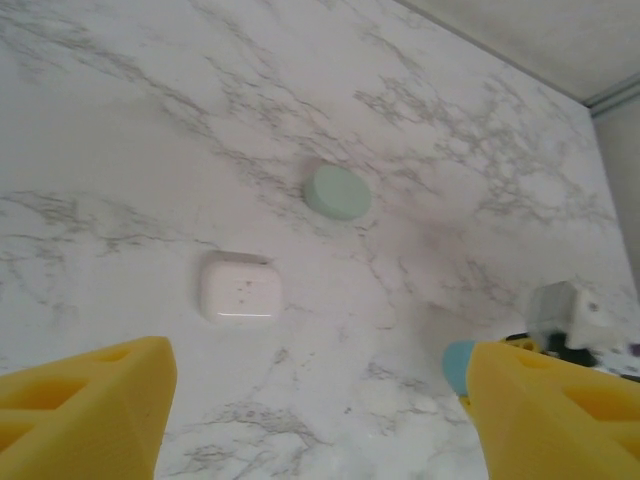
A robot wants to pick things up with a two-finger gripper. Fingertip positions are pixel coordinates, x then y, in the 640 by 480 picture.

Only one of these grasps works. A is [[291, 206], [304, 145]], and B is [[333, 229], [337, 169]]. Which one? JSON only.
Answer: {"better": "B", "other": "slips"}

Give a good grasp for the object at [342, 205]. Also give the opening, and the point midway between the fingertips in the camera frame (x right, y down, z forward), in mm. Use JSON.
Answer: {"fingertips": [[297, 162], [364, 230]], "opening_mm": 86, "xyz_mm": [12, -37, 348]}

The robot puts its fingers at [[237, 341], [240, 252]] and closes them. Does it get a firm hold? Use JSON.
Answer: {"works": true}

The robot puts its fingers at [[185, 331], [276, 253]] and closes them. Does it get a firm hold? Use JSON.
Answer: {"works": true}

